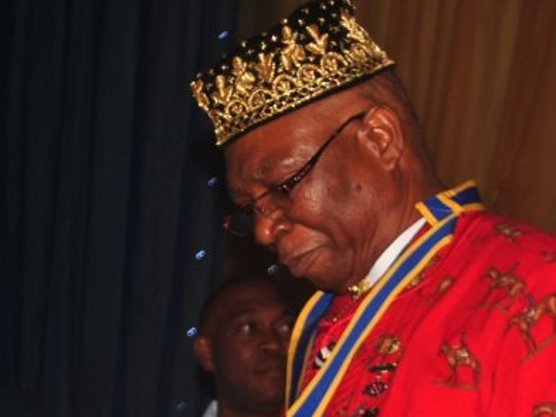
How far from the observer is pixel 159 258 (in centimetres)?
526

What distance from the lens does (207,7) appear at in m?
5.37

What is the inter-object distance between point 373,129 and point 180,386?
9.24 ft

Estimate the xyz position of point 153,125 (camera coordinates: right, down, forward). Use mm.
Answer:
(-458, -305, 5439)

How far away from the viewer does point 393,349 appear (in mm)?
2138

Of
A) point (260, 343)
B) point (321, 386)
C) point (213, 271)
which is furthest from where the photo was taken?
point (213, 271)

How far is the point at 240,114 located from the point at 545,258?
631mm

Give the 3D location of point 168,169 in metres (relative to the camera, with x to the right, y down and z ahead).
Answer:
(-0.40, -0.14, 5.32)

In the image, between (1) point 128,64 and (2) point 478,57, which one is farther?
(1) point 128,64

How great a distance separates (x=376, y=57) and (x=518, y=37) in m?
1.93

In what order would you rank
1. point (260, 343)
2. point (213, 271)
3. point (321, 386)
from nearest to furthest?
point (321, 386) → point (260, 343) → point (213, 271)

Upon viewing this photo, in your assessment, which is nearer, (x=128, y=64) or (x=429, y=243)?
(x=429, y=243)

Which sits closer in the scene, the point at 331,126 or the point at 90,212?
the point at 331,126

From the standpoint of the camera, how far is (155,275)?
5.26 metres

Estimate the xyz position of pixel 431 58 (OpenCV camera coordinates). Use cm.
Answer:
(47, -45, 451)

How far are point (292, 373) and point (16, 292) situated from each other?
3.53 metres

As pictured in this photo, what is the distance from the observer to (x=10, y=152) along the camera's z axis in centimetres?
600

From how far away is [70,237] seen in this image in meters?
5.65

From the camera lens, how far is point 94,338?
213 inches

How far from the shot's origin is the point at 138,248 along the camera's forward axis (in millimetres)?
5359

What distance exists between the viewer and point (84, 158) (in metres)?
5.69

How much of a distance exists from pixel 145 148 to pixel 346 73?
3.07 m

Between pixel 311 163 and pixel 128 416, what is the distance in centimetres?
302
